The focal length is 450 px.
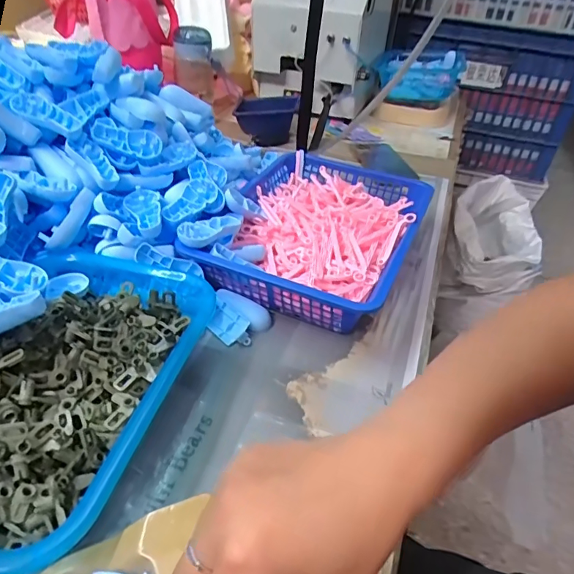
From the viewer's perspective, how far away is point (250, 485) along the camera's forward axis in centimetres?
20.2

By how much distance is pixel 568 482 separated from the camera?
1059 millimetres

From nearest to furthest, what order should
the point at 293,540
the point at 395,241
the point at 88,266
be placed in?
the point at 293,540 < the point at 88,266 < the point at 395,241

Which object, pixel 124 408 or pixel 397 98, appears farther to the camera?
pixel 397 98

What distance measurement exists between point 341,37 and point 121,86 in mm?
507

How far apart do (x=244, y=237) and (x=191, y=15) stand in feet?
2.553

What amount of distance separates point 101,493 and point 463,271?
985 millimetres

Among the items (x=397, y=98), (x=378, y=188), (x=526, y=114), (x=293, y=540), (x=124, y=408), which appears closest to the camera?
(x=293, y=540)

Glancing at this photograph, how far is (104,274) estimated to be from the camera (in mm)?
430

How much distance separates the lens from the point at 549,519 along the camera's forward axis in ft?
3.297

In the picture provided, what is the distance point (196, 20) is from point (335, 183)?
0.730 m

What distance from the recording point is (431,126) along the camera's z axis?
97.1 cm

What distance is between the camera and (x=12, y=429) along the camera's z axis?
286mm

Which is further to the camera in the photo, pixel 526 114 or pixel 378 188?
pixel 526 114

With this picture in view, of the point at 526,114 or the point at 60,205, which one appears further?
the point at 526,114

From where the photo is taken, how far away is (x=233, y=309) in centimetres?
45.7

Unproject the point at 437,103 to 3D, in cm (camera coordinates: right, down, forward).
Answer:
(31.7, -38.6, 95.6)

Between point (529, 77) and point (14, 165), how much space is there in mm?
1386

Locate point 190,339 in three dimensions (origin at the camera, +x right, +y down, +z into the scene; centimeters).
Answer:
(-8.2, 4.5, 38.7)

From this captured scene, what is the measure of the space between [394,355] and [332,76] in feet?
2.153

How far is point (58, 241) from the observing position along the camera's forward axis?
431 mm

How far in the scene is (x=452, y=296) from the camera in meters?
1.244

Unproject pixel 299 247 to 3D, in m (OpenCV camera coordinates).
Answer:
(0.014, -0.045, 0.507)
